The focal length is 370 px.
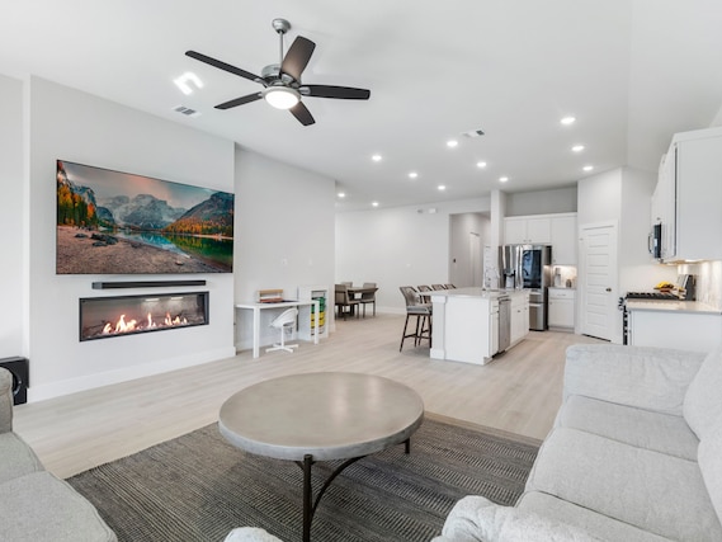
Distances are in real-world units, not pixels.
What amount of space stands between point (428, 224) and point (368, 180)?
117 inches

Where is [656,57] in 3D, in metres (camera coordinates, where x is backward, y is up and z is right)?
(-2.87, 1.67, 2.31)

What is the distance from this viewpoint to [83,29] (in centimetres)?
275

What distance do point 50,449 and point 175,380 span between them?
155cm

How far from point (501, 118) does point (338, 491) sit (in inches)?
161

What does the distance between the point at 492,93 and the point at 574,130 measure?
1.60 m

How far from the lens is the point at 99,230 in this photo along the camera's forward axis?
3.84m

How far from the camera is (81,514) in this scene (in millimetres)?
1158

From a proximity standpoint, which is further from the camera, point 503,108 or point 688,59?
point 503,108

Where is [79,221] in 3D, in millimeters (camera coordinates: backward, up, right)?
(-3706, 492, -2799)

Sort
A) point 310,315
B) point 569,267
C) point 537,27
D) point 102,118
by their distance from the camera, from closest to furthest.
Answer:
point 537,27 → point 102,118 → point 310,315 → point 569,267

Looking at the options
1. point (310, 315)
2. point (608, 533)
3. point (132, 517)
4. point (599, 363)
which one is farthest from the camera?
point (310, 315)

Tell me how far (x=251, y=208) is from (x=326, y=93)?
3.22m

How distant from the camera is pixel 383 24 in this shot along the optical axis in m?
2.63

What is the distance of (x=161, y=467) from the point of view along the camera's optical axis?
7.56 feet

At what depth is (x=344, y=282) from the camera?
11083mm

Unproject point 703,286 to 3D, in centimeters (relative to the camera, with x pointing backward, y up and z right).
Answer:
(-418, -17, 390)

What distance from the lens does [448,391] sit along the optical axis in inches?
148

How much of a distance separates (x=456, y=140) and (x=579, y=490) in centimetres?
453

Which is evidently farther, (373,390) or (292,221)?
(292,221)

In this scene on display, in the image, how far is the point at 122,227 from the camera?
402cm

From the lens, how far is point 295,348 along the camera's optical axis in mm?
5705

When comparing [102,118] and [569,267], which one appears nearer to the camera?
[102,118]
